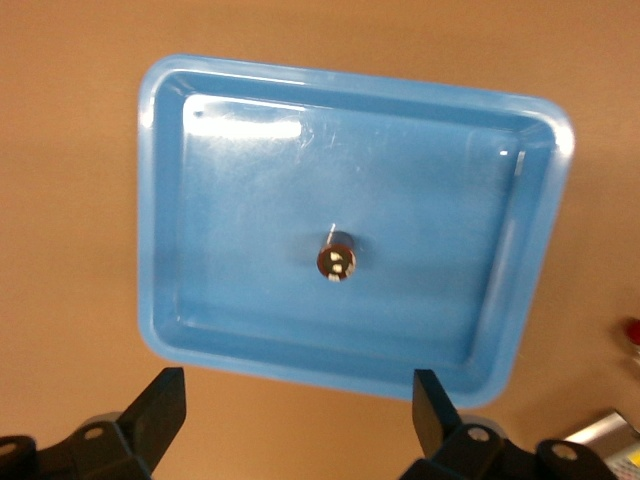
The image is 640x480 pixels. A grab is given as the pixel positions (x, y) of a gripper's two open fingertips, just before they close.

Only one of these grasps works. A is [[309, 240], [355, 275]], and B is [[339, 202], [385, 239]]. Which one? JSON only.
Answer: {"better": "A", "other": "misses"}

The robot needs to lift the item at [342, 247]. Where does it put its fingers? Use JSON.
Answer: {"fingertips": [[308, 251], [367, 252]]}

